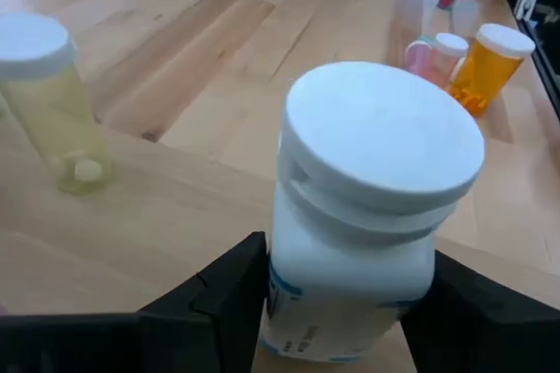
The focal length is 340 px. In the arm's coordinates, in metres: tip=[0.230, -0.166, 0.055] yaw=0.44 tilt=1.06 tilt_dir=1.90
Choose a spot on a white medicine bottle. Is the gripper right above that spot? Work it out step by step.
White medicine bottle: pixel (368, 219)
Spot straight below the gripper: (324, 248)
Error right in the picture ≈ -0.005 m (as if seen from straight overhead; perspective puts the point's pixel right of the landing spot)
Error up in the picture ≈ -0.020 m (as if seen from straight overhead; perspective puts the point's pixel above the landing spot)
Picture right, in the arm's axes = (cos(yaw), sin(yaw)) = (cos(0.44), sin(0.44)) = (0.905, 0.426)
Picture up, in the arm's axes = (-sin(yaw), cos(yaw)) = (-0.426, 0.905)
Move = error right × picture right + error up × picture up = -0.005 × (0.905, 0.426) + (-0.020) × (-0.426, 0.905) = (0.004, -0.020) m
Target = tip + move = (0.230, -0.166) + (0.004, -0.020) = (0.234, -0.186) m
Distance to move = √(0.004² + (-0.020)²) = 0.02040 m
Lined up (within 0.02 m)? 0.02040 ≥ 0.02, so no
